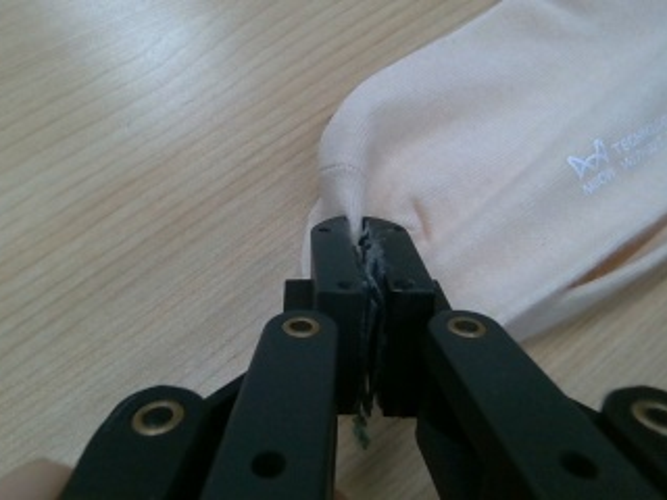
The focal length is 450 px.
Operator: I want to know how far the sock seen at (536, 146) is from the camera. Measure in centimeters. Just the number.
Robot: 11.8
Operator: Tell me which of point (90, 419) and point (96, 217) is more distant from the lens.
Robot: point (96, 217)
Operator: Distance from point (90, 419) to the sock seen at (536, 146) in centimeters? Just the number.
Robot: 12.7
